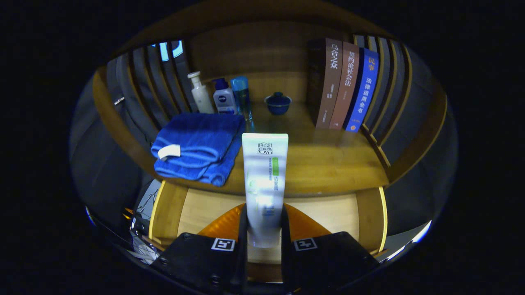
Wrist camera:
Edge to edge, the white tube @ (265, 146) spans three centimetres.
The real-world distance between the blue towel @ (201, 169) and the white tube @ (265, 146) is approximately sixteen centimetres.
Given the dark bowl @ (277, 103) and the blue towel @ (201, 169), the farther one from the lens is the dark bowl.
